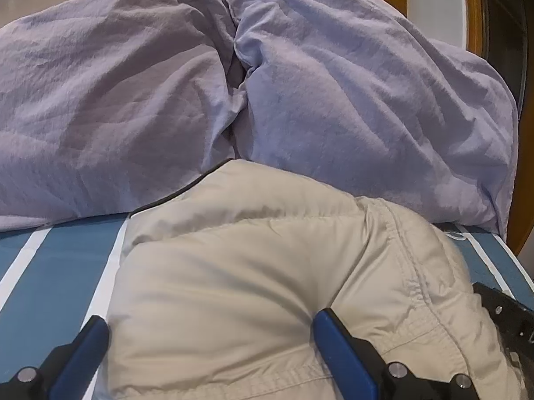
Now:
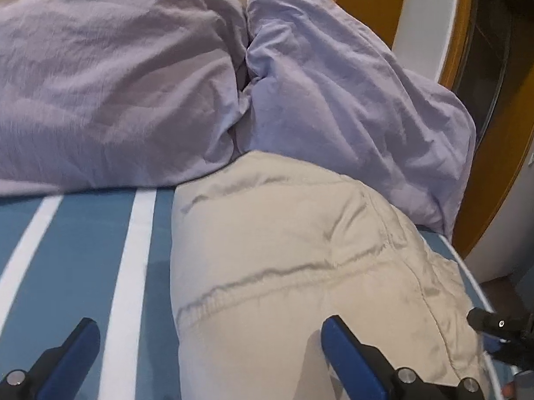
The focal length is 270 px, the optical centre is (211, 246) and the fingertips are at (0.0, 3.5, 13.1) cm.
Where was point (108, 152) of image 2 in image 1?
[84, 177]
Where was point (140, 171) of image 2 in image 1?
[125, 194]
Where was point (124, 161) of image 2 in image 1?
[104, 185]
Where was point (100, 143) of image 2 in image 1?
[74, 169]
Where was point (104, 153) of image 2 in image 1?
[80, 179]
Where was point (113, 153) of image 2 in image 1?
[90, 177]
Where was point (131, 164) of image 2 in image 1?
[112, 188]
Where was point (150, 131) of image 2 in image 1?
[127, 147]
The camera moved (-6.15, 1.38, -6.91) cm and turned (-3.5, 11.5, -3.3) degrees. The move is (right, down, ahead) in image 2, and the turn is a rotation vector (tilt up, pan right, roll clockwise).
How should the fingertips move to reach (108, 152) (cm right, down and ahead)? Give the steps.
Match in image 1: (84, 177)
Lens distortion: noticeable, but triangulation still works here
Without the rotation = (84, 177) rotated by (3.5, -11.5, 3.3) degrees = (12, 139)
Parallax in x = 12 − 108 = -96 px
Pixels from centre = 12 − 211 = -199 px
Depth = (focal length × move right − pixels from centre × move ahead) ÷ parallax = (270 × (-6.15) − (-199) × (-6.91)) ÷ (-96) = (-1660.5 − 1375.09) ÷ (-96) = -3035.59 ÷ (-96) = 31.6 cm
Right of the camera ≈ -13.4 cm
Down from the camera ≈ -12.2 cm
Offset = (right, down, depth) − fingertips = (-13.4, -12.2, 31.6) − (0.0, 3.5, 13.1) = (-13.4, -15.7, 18.5) cm
Would the fingertips close on that exact spot? no
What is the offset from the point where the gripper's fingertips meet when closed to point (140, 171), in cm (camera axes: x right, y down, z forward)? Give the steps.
Match in image 1: (125, 194)
Lens distortion: small
Without the rotation = (125, 194) rotated by (3.5, -11.5, 3.3) degrees = (63, 164)
Parallax in x = 63 − 140 = -77 px
Pixels from centre = 63 − 211 = -148 px
Depth = (focal length × move right − pixels from centre × move ahead) ÷ parallax = (270 × (-6.15) − (-148) × (-6.91)) ÷ (-77) = (-1660.5 − 1022.68) ÷ (-77) = -2683.18 ÷ (-77) = 34.8 cm
Right of the camera ≈ -9.6 cm
Down from the camera ≈ -10.2 cm
Offset = (right, down, depth) − fingertips = (-9.6, -10.2, 34.8) − (0.0, 3.5, 13.1) = (-9.6, -13.7, 21.7) cm
Would the fingertips close on that exact spot? no
